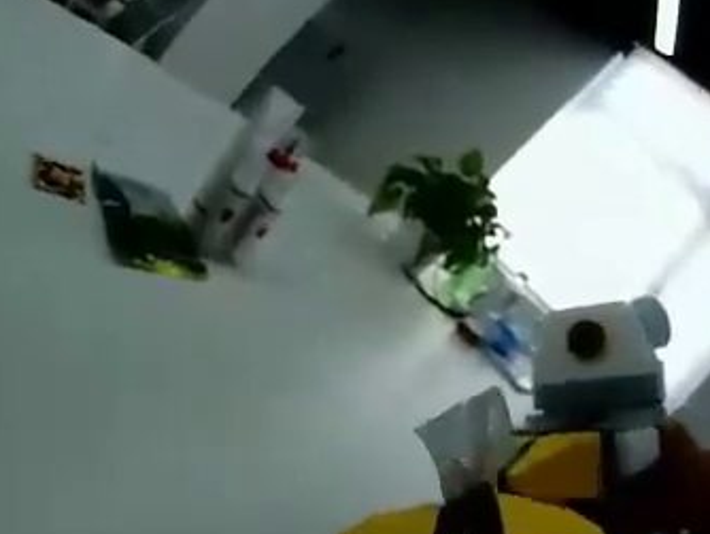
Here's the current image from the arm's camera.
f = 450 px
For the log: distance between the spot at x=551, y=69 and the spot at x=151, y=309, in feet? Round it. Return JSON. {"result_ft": 10}
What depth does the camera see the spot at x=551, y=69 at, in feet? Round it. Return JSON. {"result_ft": 8}
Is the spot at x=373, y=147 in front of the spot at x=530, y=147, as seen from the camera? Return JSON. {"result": false}
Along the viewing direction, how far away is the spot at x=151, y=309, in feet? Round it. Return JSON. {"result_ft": 1}
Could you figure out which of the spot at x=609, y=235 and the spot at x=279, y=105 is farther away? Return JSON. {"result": "spot at x=609, y=235"}
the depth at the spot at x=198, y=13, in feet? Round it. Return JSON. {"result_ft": 8}
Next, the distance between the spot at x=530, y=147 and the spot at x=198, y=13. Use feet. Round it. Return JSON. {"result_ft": 7}
